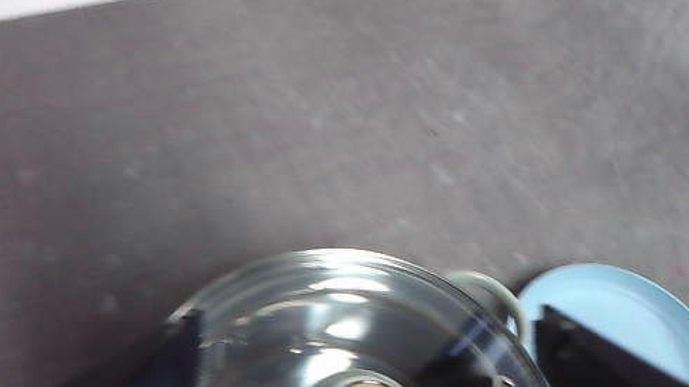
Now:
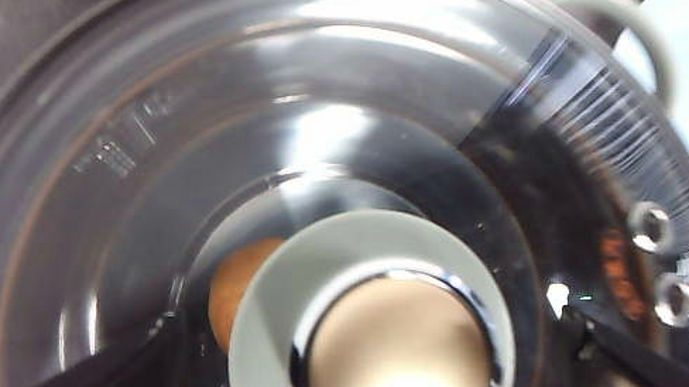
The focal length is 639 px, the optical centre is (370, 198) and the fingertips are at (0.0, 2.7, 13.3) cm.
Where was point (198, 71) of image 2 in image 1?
[257, 320]
